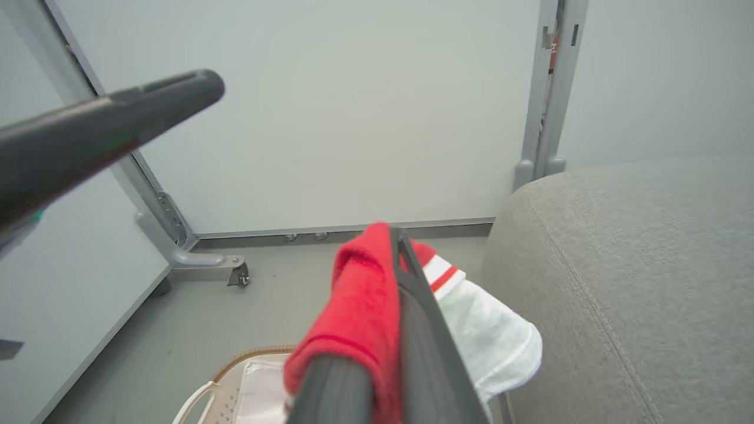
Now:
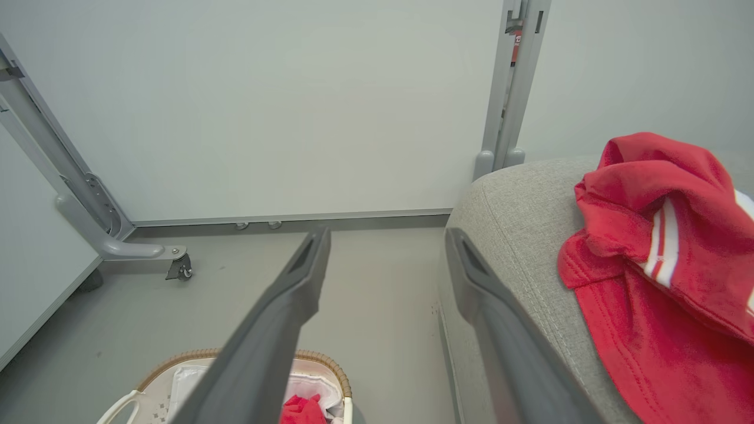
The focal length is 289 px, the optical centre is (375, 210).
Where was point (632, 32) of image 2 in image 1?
[671, 38]
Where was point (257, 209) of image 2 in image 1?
[306, 222]
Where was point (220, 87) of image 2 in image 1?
[276, 112]
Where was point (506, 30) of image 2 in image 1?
[542, 45]
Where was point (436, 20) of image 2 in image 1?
[473, 41]
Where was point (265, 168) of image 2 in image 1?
[315, 183]
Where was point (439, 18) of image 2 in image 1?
[476, 39]
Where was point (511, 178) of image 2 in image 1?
[555, 186]
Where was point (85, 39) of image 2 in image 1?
[163, 76]
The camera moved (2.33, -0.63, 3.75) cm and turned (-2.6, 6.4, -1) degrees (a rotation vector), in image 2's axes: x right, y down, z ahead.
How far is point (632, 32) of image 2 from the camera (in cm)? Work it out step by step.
Same point in image 1: (671, 38)
Lens distortion: too large to triangulate
Estimated depth ≈ 50.0 cm
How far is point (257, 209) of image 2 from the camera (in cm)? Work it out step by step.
Same point in image 1: (306, 222)
Lens distortion: small
Corrected for the turn = (306, 222) rotated by (2.6, -6.4, 1) degrees = (271, 208)
Parallax in x = 271 - 257 = 14 px
Pixels from centre = 271 - 375 = -104 px
Depth = (focal length · move right - pixels from centre · move ahead) / parallax = (289 · 2.33 - (-104) · 3.75) / 14 = (673.37 - (-390)) / 14 = 1063.37 / 14 = 76.0 cm
